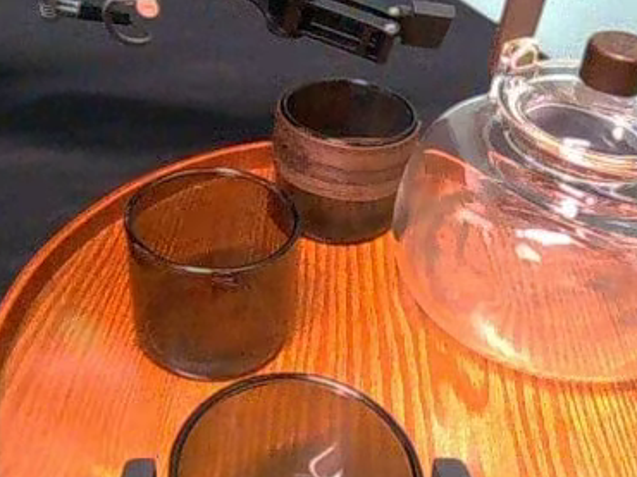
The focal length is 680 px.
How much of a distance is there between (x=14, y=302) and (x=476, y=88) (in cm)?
37.1

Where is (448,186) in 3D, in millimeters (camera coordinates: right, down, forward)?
(52, -20, 279)

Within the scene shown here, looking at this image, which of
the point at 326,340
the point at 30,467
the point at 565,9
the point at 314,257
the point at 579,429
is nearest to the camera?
the point at 30,467

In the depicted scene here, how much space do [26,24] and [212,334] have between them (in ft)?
1.337

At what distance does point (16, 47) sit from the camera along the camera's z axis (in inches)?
19.90

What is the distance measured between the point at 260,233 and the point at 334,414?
0.120 m

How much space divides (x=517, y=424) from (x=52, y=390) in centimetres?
18.0

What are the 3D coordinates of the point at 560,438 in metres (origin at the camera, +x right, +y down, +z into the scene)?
(0.092, 0.076, 0.260)

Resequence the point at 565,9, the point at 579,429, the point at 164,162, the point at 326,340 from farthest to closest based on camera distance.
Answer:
the point at 565,9
the point at 164,162
the point at 326,340
the point at 579,429

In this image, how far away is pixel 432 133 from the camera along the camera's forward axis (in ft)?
0.989

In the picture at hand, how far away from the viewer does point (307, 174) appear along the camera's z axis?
12.61 inches

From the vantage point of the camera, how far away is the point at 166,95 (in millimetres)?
463

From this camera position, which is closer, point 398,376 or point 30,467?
point 30,467

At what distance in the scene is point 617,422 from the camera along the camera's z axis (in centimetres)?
26.9

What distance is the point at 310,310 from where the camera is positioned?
0.997 ft

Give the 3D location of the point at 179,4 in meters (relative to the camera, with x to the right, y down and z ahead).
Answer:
(-0.123, -0.207, 0.602)

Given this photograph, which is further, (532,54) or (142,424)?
(532,54)

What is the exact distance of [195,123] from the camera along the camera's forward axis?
0.438 m

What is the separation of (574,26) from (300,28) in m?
0.339

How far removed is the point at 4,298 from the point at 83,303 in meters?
0.034

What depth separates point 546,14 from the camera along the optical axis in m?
0.581

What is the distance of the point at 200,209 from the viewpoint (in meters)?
0.284

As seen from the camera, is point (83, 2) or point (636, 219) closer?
point (636, 219)
